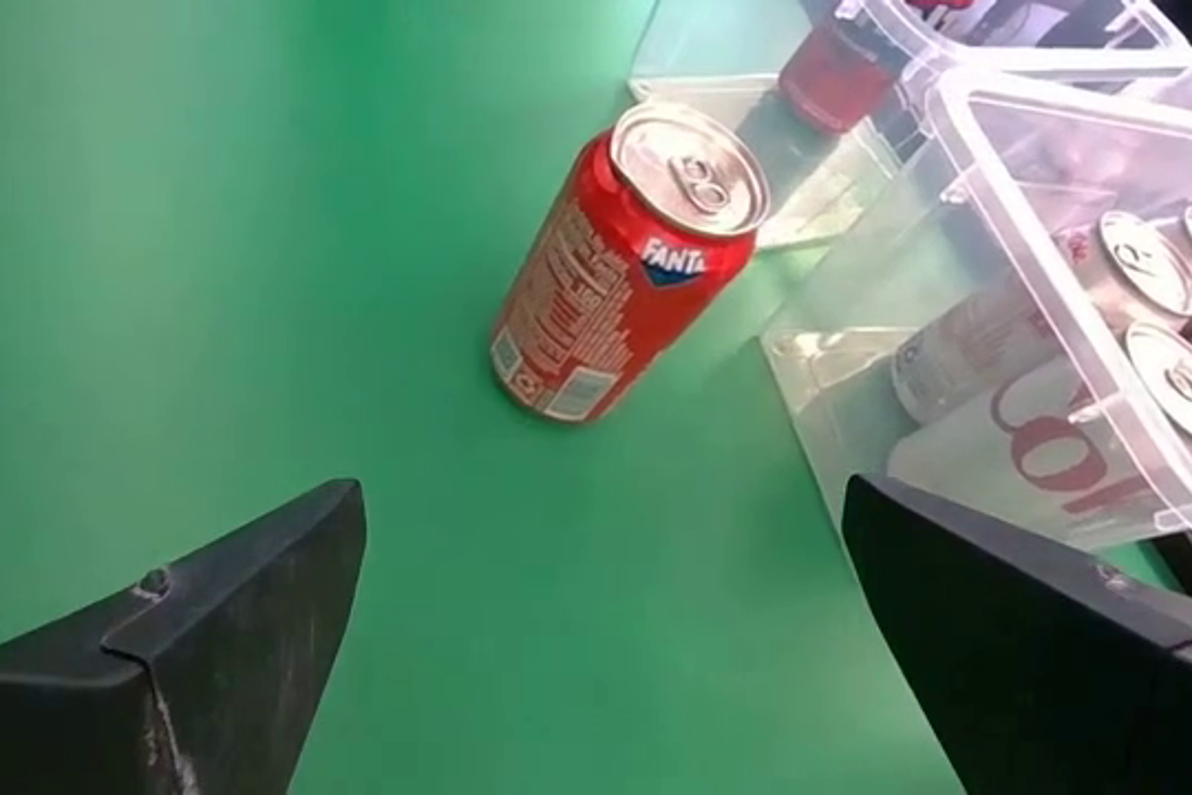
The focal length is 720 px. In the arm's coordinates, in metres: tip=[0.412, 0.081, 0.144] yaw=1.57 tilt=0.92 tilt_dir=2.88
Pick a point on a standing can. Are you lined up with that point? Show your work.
Standing can: at (625, 263)
Spot straight below the gripper: (433, 676)
Error right in the picture ≈ 0.032 m
Error up in the picture ≈ 0.107 m
Picture right, in the arm's axes = (cos(yaw), sin(yaw)) = (cos(1.57), sin(1.57)) = (0.001, 1.000)
Picture up, in the arm's axes = (-sin(yaw), cos(yaw)) = (-1.000, 0.001)
Move = error right × picture right + error up × picture up = 0.032 × (0.001, 1.000) + 0.107 × (-1.000, 0.001) = (-0.107, 0.032) m
New position = tip + move = (0.412, 0.081) + (-0.107, 0.032) = (0.305, 0.113) m
Length of the move = √((-0.107)² + 0.032²) = 0.112 m
Lined up (within 0.02 m)? 0.112 ≥ 0.02, so no
